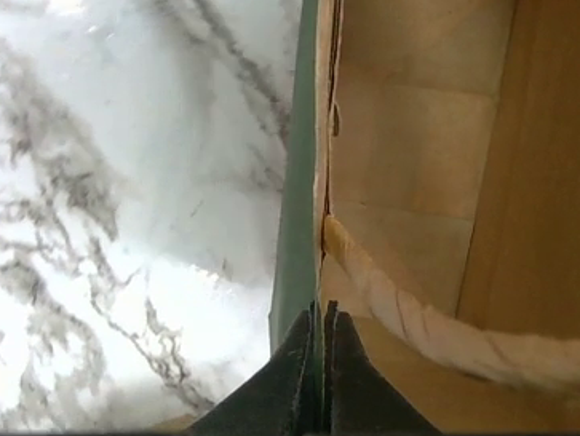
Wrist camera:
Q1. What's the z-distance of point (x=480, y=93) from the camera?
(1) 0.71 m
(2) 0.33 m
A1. (2)

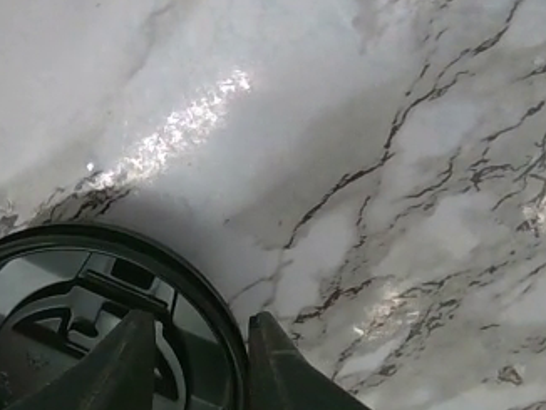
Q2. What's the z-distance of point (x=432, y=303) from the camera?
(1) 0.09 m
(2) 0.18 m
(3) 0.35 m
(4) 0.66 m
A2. (2)

